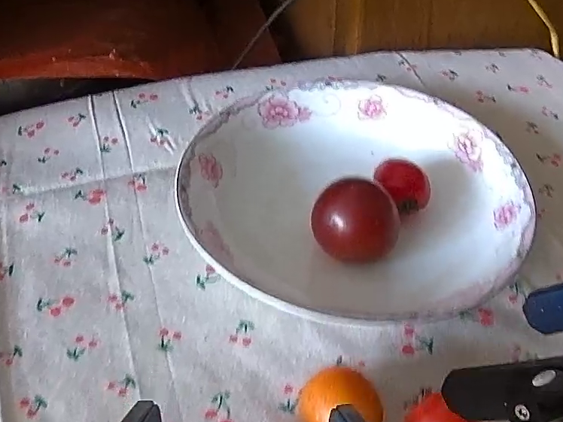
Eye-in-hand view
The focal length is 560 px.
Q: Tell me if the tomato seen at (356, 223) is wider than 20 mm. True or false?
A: true
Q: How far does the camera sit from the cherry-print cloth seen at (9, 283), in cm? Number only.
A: 27.4
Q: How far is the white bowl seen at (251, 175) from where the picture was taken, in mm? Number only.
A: 309
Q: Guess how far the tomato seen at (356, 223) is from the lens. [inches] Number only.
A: 9.8
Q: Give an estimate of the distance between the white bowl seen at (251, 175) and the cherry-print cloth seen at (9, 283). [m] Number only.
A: 0.144
